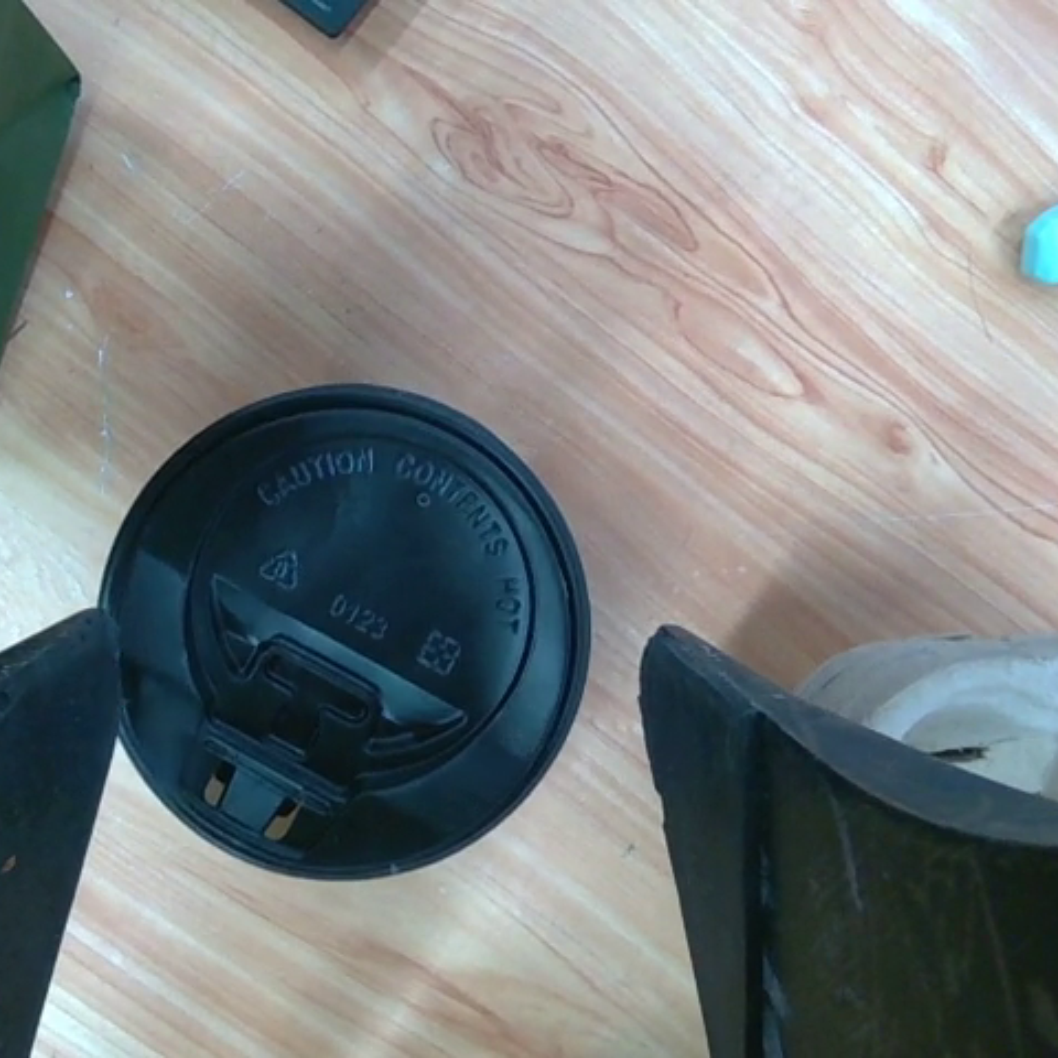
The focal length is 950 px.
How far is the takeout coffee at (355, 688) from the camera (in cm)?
16.3
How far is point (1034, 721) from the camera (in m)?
0.200
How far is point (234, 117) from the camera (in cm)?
26.5
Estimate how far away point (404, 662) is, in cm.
15.8
